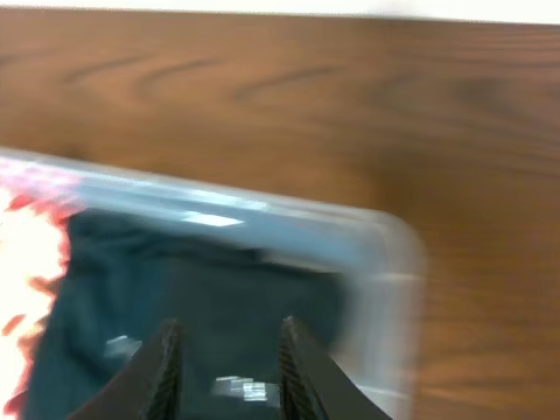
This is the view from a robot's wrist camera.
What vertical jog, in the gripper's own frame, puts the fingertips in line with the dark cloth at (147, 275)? Shift 0.100 meters down.
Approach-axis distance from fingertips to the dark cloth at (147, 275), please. Close to 0.175 meters.
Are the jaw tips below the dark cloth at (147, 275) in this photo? Yes.
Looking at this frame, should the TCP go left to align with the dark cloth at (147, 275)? yes
